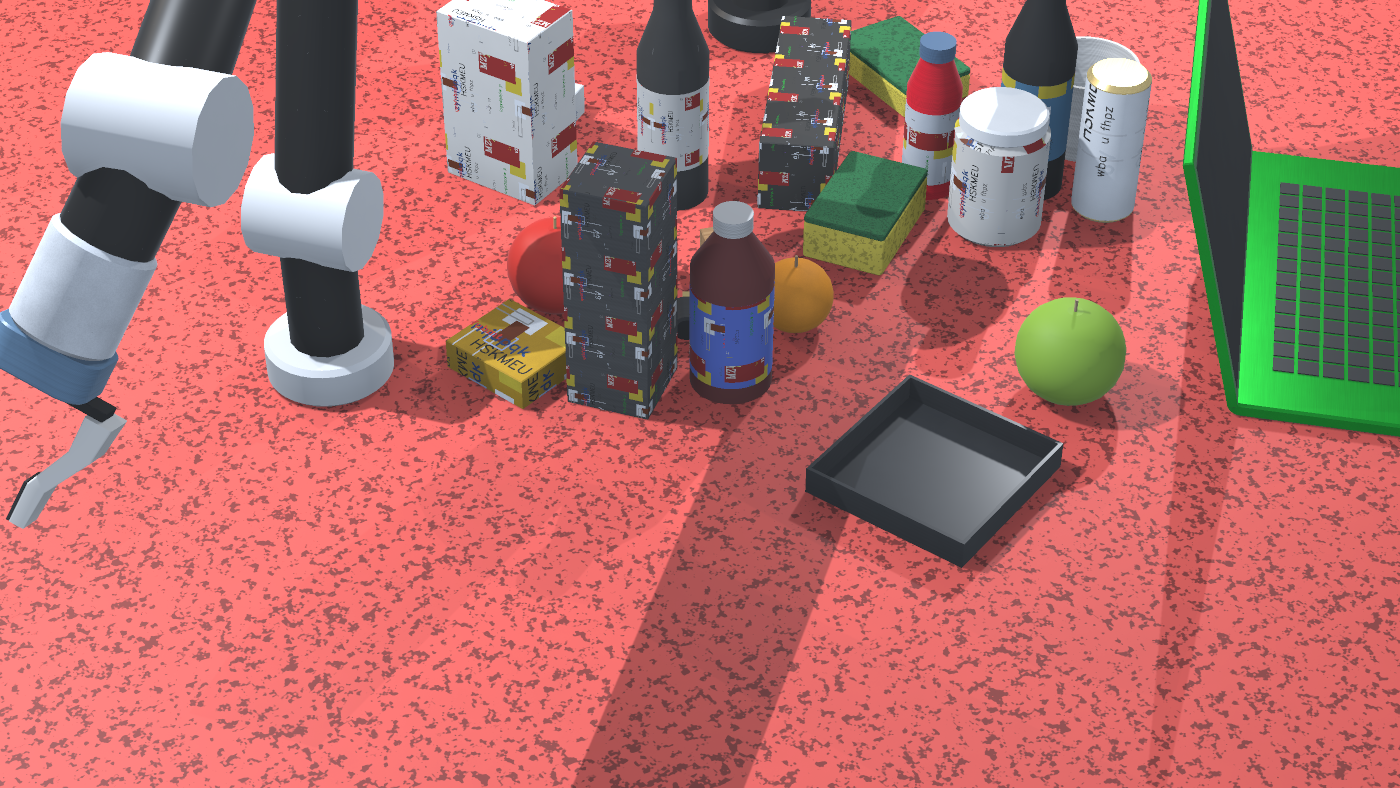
the tray at 934,469 distance from viewpoint (metres): 1.80
the spot at 1244,337 distance from viewpoint (metres): 1.91
the box at 509,94 distance from viewpoint (metres): 2.01
the spot at 534,588 distance from viewpoint (metres): 1.70
